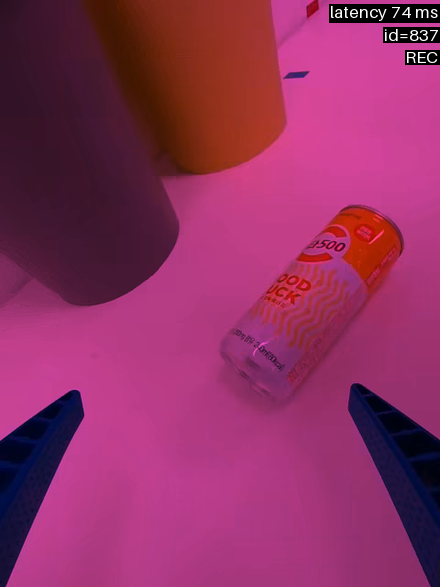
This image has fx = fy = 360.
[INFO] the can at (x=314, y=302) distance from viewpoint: 21.1 cm
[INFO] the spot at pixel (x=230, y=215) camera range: 37.8 cm
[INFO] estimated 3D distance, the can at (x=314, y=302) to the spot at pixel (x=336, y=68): 45.5 cm
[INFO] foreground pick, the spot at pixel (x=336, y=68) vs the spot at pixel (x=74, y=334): the spot at pixel (x=74, y=334)
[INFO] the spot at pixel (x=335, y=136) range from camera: 39.9 cm
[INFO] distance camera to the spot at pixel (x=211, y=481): 21.4 cm
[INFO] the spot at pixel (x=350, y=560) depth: 16.8 cm
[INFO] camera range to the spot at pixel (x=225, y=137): 40.5 cm
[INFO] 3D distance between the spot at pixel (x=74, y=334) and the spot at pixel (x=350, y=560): 28.4 cm
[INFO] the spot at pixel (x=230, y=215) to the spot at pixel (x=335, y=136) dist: 15.2 cm
